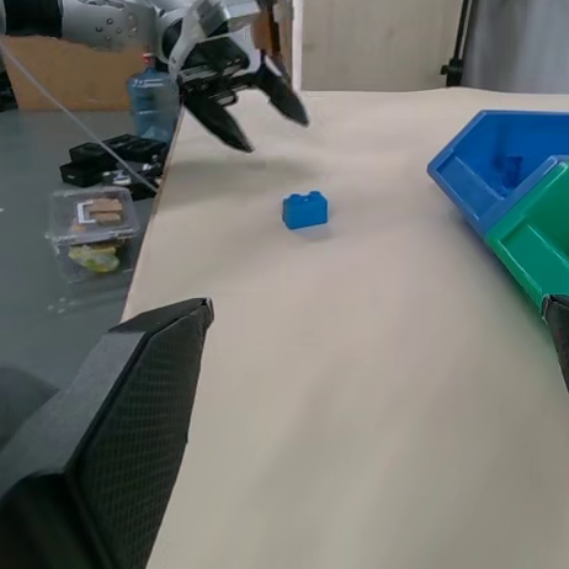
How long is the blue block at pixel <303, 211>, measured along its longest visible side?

Along its longest axis, the blue block at pixel <303, 211> measures 33 mm.

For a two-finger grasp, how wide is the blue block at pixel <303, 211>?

Width-wise, the blue block at pixel <303, 211> comes in at 23 mm.

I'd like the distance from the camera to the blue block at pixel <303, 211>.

The camera sees the blue block at pixel <303, 211> at a depth of 352 mm.

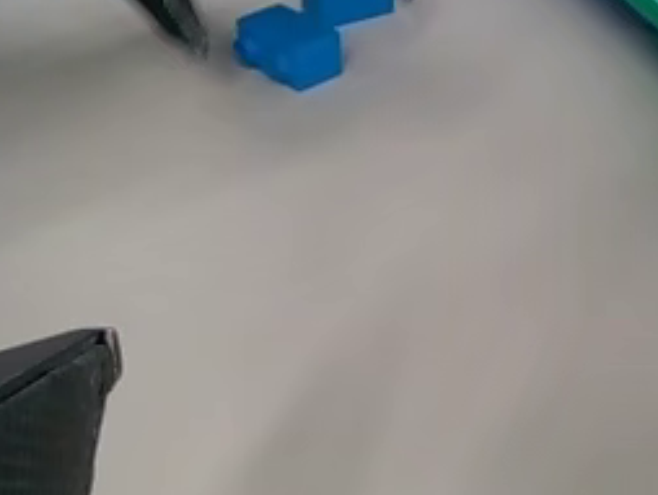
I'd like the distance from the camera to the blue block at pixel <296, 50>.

The camera sees the blue block at pixel <296, 50> at a depth of 317 mm.

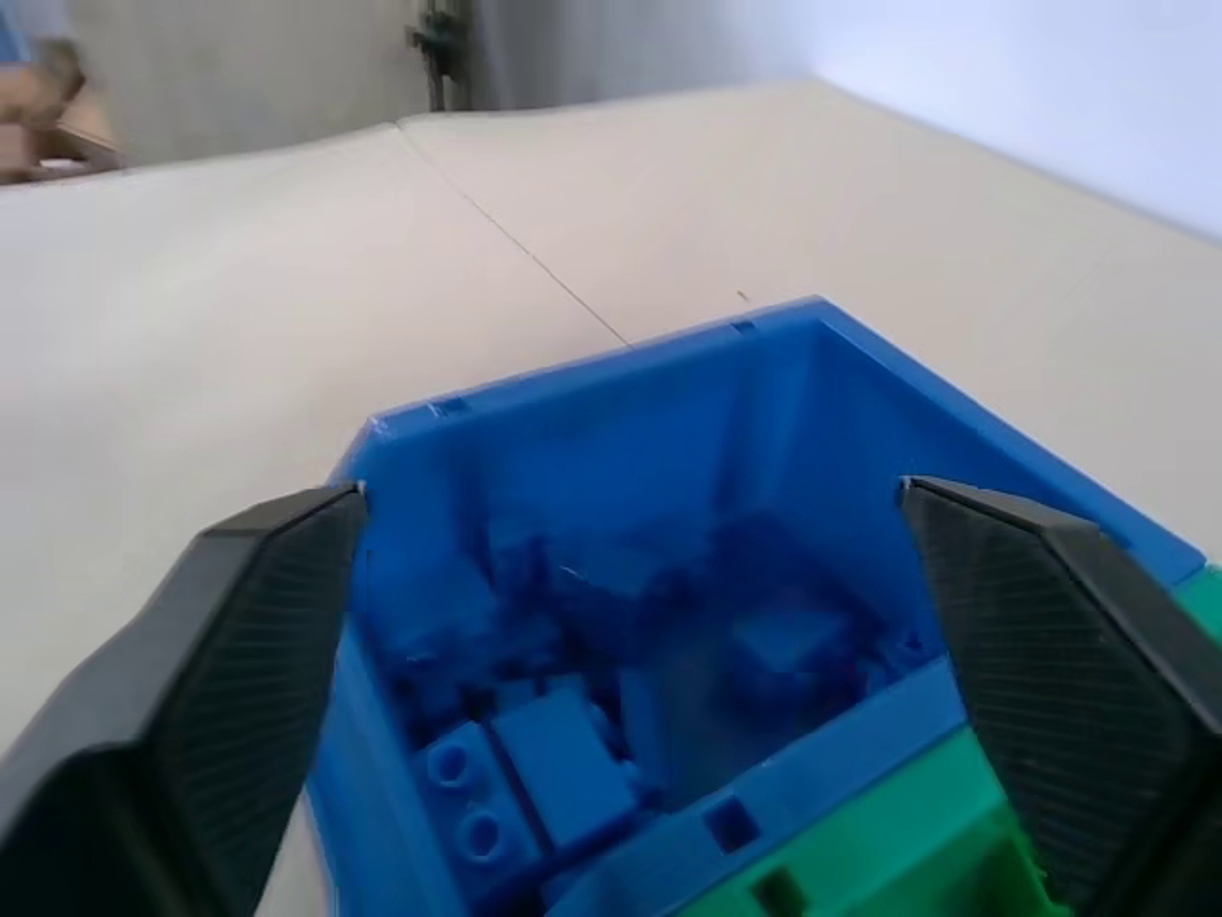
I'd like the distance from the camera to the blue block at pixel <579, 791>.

The camera sees the blue block at pixel <579, 791> at a depth of 150 mm.

